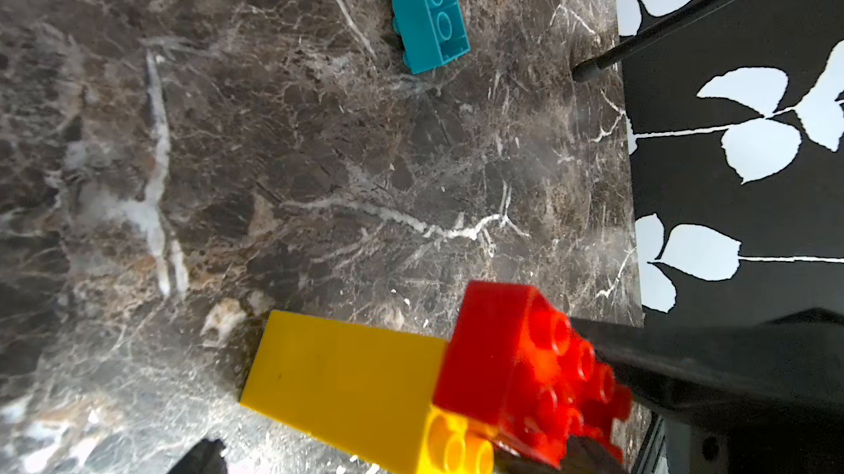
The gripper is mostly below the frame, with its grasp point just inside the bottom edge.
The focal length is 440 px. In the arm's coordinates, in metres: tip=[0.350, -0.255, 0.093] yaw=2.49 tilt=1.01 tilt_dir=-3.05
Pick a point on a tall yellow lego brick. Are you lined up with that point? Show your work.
Tall yellow lego brick: at (344, 380)
Spot straight below the gripper: (212, 394)
Error right in the picture ≈ 0.014 m
Error up in the picture ≈ 0.008 m
Picture right, in the arm's axes = (cos(yaw), sin(yaw)) = (cos(2.49), sin(2.49)) = (-0.795, 0.606)
Picture up, in the arm's axes = (-sin(yaw), cos(yaw)) = (-0.606, -0.795)
Move = error right · picture right + error up · picture up = 0.014 · (-0.795, 0.606) + 0.008 · (-0.606, -0.795) = (-0.016, 0.002) m
Goal = tip + move = (0.350, -0.255) + (-0.016, 0.002) = (0.334, -0.253) m
Length of the move = √((-0.016)² + 0.002²) = 0.016 m
Lined up (within 0.02 m)? 0.016 < 0.02, so yes
